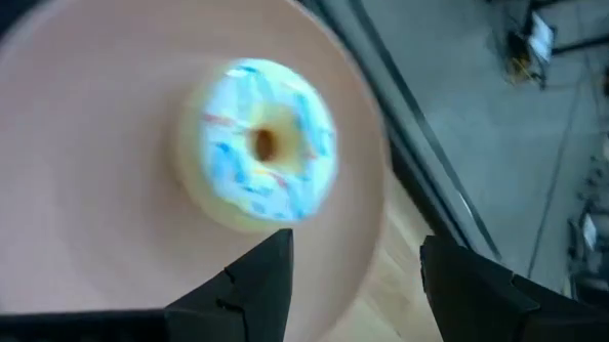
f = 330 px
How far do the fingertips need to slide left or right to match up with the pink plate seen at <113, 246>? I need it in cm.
Roughly 10 cm to the left for the pink plate seen at <113, 246>.
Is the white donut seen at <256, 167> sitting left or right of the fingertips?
Easy: left.
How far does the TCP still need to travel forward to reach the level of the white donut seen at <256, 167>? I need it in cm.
Something like 5 cm.
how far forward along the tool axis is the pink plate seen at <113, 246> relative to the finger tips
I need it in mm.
Estimated 29 mm.
